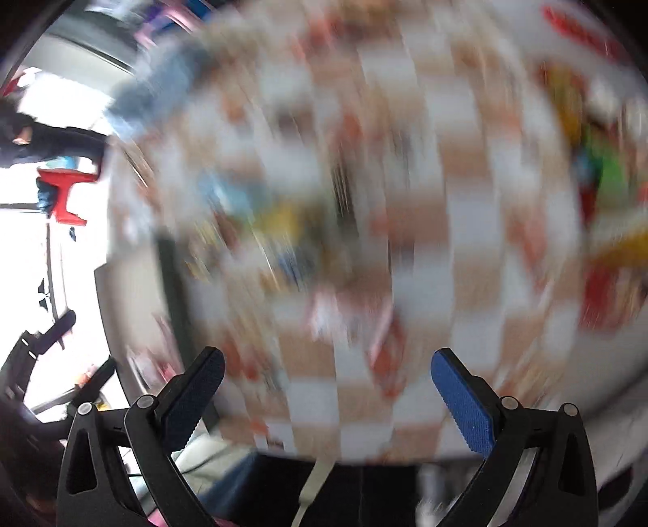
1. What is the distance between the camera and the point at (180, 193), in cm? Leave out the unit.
26
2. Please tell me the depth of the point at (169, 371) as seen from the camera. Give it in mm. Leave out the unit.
276
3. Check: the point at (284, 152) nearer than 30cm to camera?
Yes.
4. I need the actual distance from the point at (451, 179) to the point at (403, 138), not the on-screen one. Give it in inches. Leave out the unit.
2
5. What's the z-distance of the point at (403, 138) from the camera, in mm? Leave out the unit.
195
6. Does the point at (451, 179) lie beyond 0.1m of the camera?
Yes.
